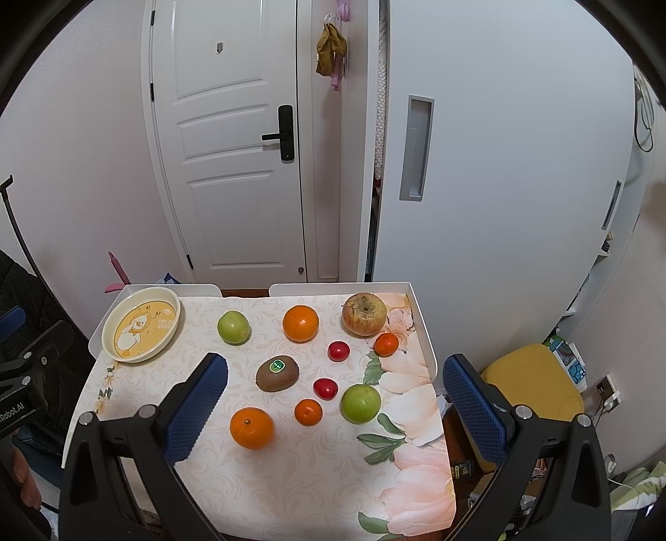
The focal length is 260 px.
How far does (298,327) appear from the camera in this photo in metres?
0.392

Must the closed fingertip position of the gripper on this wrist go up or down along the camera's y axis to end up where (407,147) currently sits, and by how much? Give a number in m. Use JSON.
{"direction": "up", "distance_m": 0.271}

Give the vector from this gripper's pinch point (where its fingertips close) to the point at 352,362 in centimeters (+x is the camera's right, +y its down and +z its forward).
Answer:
(2.8, 8.6, 25.6)

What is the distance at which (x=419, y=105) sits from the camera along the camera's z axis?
0.332m

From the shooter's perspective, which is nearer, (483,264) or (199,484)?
(199,484)

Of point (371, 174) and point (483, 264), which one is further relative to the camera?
point (483, 264)

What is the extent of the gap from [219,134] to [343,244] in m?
0.811

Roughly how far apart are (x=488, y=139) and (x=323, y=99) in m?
0.843

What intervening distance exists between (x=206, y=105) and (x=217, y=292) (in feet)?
3.326

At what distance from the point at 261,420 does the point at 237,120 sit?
1204 millimetres

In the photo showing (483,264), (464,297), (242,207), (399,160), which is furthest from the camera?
(242,207)

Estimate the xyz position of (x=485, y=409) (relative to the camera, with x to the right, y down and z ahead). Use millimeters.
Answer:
(52, 43, 68)

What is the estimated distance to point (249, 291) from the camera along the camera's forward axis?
1608 mm

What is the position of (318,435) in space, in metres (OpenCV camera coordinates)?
(-0.020, 0.199, 0.293)

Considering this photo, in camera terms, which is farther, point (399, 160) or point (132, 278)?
point (132, 278)

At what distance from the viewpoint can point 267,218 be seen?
129.8cm

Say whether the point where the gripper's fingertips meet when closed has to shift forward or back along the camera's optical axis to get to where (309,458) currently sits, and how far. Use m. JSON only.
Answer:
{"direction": "forward", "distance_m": 0.137}

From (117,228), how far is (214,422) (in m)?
1.056

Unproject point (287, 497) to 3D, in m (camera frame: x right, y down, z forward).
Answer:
(-0.055, 0.257, 0.224)

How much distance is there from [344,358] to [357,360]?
0.022 meters

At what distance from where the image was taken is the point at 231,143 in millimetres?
1023

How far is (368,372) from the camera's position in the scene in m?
0.370

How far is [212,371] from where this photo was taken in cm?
9.3

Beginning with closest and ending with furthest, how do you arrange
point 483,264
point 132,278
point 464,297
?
1. point 483,264
2. point 464,297
3. point 132,278

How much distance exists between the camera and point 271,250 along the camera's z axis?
1.433 metres

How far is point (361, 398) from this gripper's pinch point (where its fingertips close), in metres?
0.198

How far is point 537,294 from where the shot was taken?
658mm
